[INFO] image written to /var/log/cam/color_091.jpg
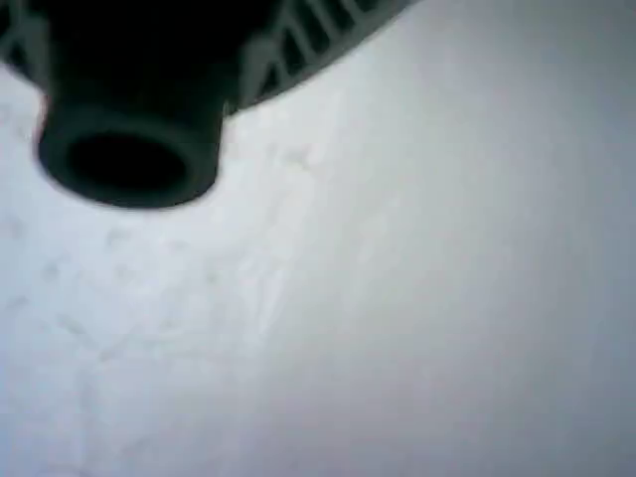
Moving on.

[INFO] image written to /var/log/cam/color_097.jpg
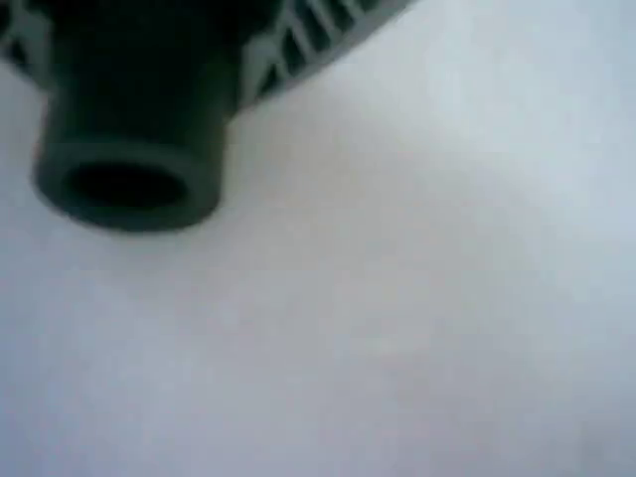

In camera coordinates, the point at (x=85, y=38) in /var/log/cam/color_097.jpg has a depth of seven centimetres.
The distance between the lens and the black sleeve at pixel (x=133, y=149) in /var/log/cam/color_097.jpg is seven centimetres.
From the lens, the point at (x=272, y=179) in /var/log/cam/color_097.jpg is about twelve centimetres away.
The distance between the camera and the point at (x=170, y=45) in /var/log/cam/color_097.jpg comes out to seven centimetres.
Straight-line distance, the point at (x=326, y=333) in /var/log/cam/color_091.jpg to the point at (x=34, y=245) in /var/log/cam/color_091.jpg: fifteen centimetres.
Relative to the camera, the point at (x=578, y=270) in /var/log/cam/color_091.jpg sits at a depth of twenty-three centimetres.
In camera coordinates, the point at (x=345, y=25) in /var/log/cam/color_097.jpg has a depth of eight centimetres.
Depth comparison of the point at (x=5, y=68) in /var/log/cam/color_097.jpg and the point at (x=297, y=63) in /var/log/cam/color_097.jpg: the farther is the point at (x=5, y=68) in /var/log/cam/color_097.jpg.
